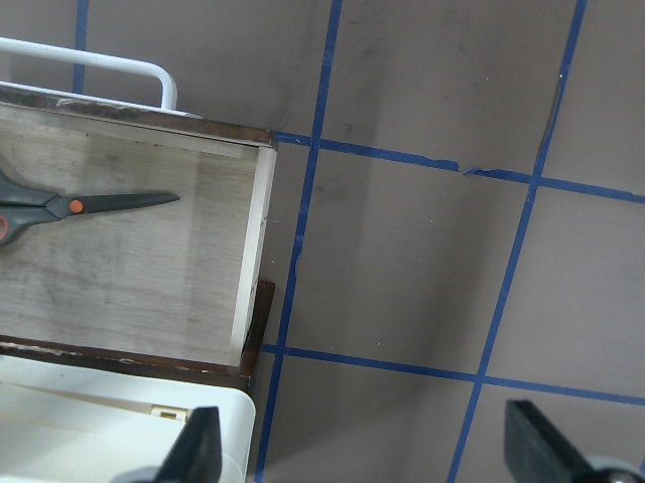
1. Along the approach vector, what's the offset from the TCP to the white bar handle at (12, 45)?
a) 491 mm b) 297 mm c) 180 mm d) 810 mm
c
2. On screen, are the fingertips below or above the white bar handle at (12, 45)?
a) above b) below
b
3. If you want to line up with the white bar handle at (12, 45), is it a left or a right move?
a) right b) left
b
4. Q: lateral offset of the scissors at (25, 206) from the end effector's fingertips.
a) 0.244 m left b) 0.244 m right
a
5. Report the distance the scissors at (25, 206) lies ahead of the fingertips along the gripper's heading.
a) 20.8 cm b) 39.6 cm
a
